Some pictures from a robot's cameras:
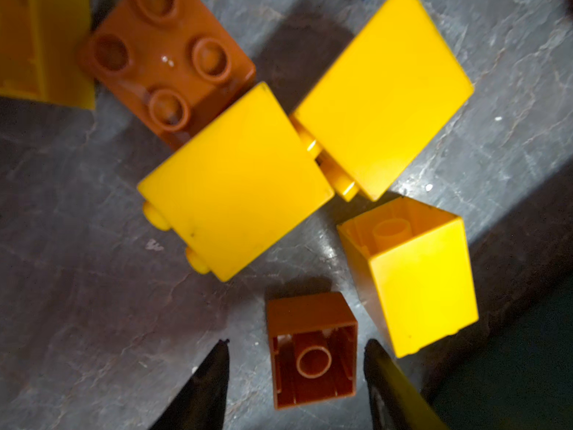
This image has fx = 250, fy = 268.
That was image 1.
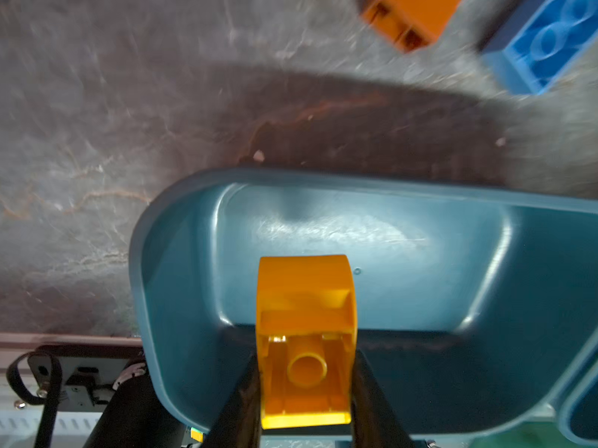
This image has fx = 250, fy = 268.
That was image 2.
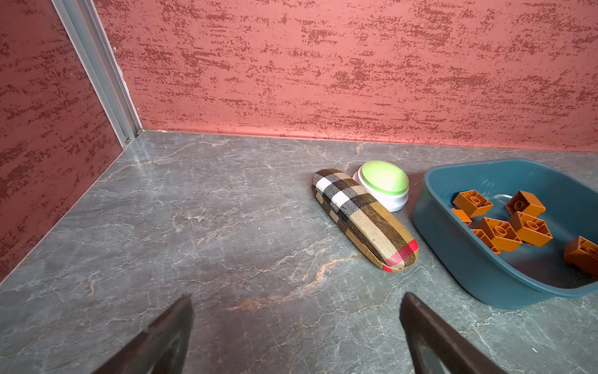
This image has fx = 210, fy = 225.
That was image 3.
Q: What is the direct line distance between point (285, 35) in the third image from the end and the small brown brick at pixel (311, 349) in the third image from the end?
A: Looks like 10.4 centimetres.
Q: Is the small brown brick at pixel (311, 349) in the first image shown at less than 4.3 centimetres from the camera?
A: no
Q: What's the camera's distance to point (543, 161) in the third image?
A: It's about 46.7 centimetres away.
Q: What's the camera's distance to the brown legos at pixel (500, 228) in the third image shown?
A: Close to 27.6 centimetres.
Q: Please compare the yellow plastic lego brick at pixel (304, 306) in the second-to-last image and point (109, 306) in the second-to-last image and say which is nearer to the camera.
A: It looks like the yellow plastic lego brick at pixel (304, 306) in the second-to-last image is nearer.
